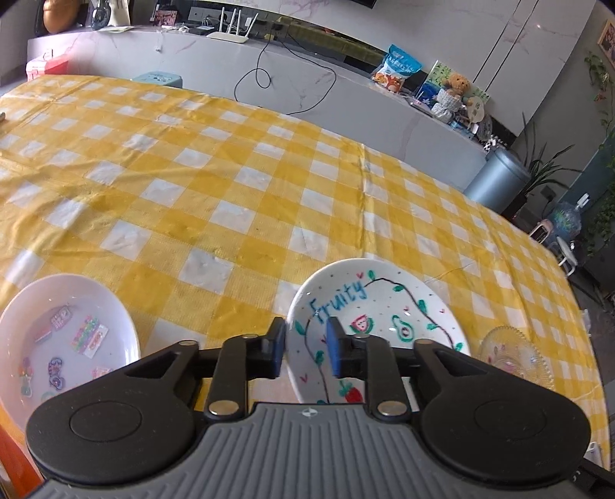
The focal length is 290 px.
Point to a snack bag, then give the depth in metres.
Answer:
(396, 69), 1.241 metres

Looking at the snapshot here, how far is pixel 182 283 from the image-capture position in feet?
0.554

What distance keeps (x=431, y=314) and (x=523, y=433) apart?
16.6 cm

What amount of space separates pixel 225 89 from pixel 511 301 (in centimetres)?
145.4

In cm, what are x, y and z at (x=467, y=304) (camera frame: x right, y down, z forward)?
(15.9, 4.9, 25.2)

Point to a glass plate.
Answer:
(517, 355)

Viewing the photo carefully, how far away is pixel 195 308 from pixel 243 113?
285 millimetres

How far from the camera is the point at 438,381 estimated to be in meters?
0.067

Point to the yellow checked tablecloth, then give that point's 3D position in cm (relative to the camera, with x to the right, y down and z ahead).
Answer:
(231,184), at (-6.8, -6.3, 24.2)

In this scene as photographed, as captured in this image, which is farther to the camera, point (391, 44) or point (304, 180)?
point (391, 44)

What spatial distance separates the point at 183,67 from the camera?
112.7 centimetres

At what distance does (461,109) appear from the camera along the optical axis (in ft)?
4.223

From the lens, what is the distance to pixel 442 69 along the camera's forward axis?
3.958 ft

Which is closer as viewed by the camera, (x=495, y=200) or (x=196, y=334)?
(x=196, y=334)

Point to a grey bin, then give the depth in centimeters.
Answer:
(498, 179), 120.7 centimeters

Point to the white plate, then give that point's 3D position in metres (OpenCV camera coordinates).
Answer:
[388,303], at (0.058, 0.034, 0.199)

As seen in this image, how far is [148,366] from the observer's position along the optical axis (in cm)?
7.4

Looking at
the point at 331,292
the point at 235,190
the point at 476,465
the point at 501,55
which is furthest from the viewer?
the point at 501,55

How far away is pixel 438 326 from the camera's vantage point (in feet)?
0.643

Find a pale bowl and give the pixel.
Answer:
(58, 319)

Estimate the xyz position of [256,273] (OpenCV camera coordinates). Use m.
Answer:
(-0.036, 0.012, 0.193)

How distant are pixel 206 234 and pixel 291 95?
4.248 feet

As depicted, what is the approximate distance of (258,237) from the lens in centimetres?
21.4
